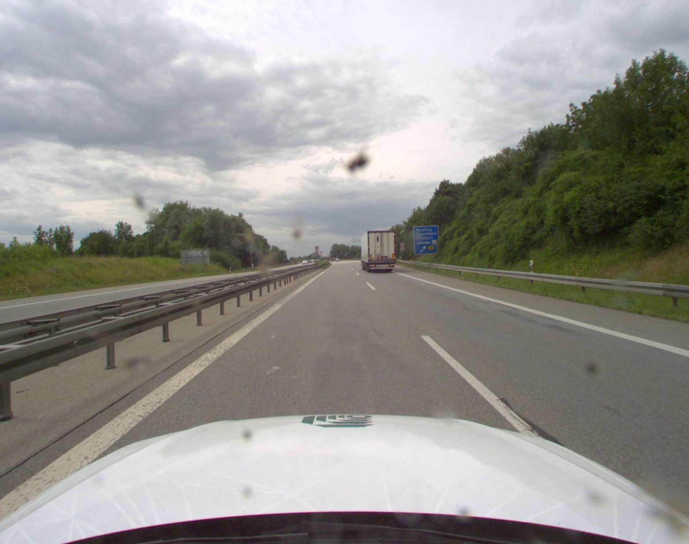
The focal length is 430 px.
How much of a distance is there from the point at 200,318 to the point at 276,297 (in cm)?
539

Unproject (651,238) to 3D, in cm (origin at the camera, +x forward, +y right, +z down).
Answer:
(1872, 1321, -147)

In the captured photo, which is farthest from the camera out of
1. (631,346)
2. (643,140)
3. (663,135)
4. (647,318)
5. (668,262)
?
(643,140)

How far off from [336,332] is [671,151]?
18229mm

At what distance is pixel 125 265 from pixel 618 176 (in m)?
42.9

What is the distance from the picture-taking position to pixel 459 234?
50.5 m

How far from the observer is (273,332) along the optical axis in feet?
29.0

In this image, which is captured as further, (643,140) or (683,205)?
(643,140)

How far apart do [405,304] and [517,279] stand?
11054 millimetres

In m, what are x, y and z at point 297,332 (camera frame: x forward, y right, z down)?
(8.81, -0.98, 1.22)

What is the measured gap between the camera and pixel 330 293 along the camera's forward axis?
18166 mm

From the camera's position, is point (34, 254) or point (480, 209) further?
point (480, 209)

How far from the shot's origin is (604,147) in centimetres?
2404

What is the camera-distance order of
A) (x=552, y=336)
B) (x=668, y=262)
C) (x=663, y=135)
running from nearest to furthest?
(x=552, y=336) < (x=668, y=262) < (x=663, y=135)

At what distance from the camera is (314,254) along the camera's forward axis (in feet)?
236

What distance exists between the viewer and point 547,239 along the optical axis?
28949 millimetres

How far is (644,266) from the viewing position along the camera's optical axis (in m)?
18.5

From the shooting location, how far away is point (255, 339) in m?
8.08

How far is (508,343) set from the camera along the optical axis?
7.52 metres

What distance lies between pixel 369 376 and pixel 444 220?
2271 inches

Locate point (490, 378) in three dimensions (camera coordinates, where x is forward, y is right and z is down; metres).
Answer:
(5.38, 1.79, 1.30)

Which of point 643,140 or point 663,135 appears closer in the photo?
point 663,135

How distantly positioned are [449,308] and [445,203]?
164 ft
